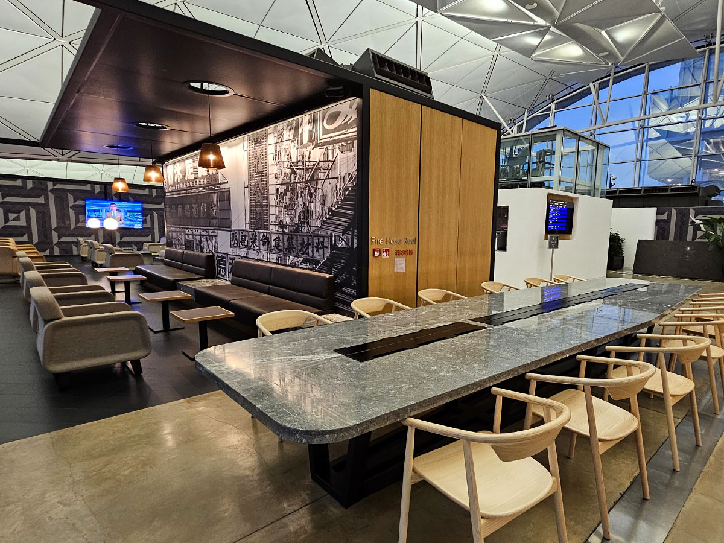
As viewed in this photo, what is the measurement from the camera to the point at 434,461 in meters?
1.61

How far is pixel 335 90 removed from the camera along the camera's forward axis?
457 centimetres

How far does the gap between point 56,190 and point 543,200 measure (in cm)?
1716

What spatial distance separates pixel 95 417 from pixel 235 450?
1.27 metres

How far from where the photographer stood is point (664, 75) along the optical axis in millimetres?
14008

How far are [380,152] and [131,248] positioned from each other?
16.9m

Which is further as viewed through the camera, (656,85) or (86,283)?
(656,85)

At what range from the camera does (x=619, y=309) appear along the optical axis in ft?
10.2

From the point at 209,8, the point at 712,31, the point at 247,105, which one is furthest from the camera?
the point at 712,31

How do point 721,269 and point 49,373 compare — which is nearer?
point 49,373

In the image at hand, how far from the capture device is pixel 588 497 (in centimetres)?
200

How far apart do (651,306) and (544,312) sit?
1.10 meters

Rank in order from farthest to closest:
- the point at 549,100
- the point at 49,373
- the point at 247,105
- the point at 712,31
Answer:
the point at 549,100
the point at 712,31
the point at 247,105
the point at 49,373

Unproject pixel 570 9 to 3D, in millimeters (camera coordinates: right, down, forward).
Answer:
(4213, -5261, 7591)

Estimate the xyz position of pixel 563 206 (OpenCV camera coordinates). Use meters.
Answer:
(4.04, -1.30, 7.53)

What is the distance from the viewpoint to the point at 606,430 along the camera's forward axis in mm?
1818

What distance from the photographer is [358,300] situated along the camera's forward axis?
12.4 ft

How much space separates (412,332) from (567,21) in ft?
29.4

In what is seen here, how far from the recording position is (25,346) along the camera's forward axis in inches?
199

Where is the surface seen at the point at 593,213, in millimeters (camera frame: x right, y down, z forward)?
(5205, -1303, 8402)

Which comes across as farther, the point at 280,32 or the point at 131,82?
the point at 280,32

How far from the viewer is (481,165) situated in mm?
5420

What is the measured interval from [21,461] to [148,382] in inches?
49.8
